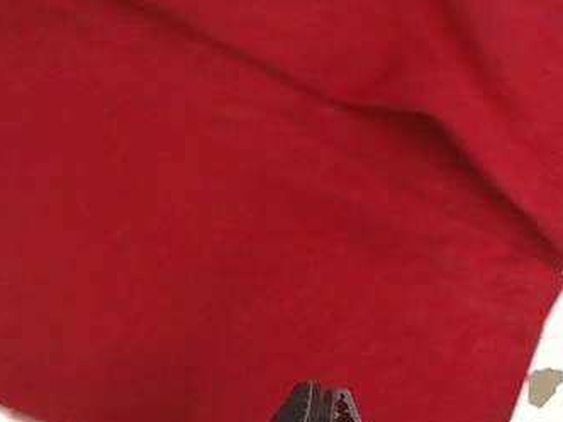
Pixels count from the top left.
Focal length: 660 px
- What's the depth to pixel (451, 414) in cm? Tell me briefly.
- 23.7 cm or so.
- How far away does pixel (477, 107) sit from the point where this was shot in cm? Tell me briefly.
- It's 25.1 cm away.
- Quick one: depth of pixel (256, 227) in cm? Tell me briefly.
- Roughly 23.1 cm.
